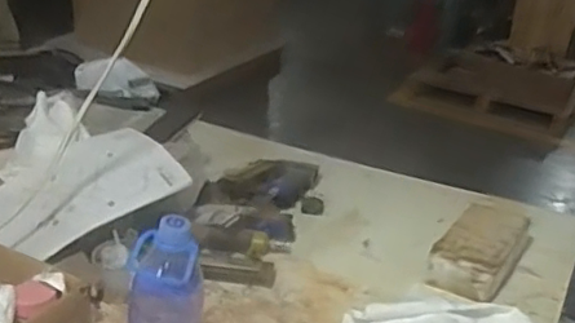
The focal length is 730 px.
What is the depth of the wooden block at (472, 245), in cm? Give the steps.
Edge pixels: (506, 204), (451, 293)
Real size: about 16.2 cm
Apparent size = sqrt((506 - 451)^2 + (293 - 204)^2) = 105 px
Depth = focal length * real size / apparent size = 730 * 16.2 / 105 = 112.6 cm
